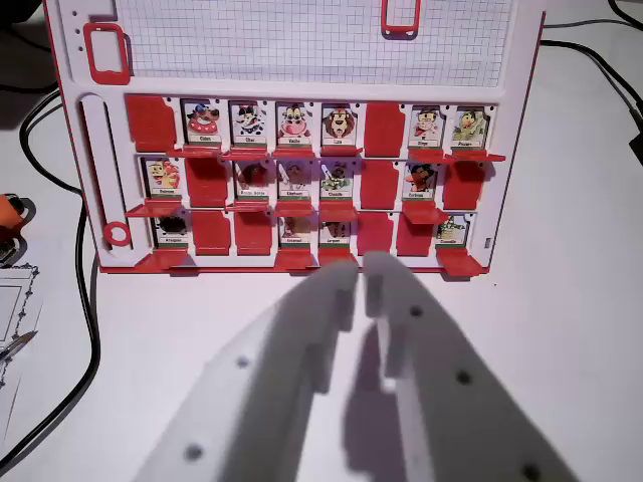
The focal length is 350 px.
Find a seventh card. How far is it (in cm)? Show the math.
Pixel: (428, 126)
Edge pixels: (426, 106), (426, 148)
Size in pixels = 148 - 106 = 42 px
Real size: about 2.8 cm
Distance = focal length * real size / size in pixels = 350 * 2.8 / 42 = 23.3 cm
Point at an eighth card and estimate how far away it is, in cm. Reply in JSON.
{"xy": [469, 126], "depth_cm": 25.0}
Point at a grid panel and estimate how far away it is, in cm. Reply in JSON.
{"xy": [301, 40], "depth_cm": 22.2}
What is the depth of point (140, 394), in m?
0.241
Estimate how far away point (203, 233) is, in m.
0.266
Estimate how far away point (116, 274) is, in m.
0.282
